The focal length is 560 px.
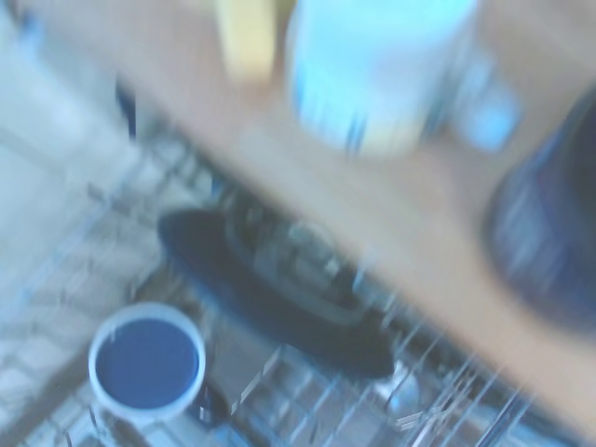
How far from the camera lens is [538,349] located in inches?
8.76

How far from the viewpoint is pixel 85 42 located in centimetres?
25.8

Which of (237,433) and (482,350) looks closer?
(482,350)

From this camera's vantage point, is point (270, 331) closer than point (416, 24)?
No

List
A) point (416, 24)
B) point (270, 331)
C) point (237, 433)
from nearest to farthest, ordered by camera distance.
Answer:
1. point (416, 24)
2. point (270, 331)
3. point (237, 433)

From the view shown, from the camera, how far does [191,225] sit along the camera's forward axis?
14.65 inches

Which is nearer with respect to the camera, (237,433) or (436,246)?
(436,246)

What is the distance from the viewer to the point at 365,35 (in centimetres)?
19.0

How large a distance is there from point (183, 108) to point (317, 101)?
6.3cm

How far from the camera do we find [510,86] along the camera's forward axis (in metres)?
0.247

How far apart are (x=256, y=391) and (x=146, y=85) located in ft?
1.026

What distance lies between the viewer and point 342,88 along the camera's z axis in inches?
8.53

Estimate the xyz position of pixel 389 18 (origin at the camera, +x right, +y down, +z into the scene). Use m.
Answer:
(0.027, -0.068, 0.184)

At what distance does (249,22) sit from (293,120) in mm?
44

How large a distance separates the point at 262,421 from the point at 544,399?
1.021 ft

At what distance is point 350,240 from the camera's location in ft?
0.775

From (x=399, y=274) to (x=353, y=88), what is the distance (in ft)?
0.254

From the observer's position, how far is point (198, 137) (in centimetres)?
25.1

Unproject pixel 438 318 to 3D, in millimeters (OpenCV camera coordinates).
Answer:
(54, 38, 228)

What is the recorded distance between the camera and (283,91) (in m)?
0.250

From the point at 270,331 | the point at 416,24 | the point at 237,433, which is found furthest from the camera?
the point at 237,433

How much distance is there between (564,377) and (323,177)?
125mm

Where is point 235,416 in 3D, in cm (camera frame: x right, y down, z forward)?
(-6.1, 16.4, 48.5)
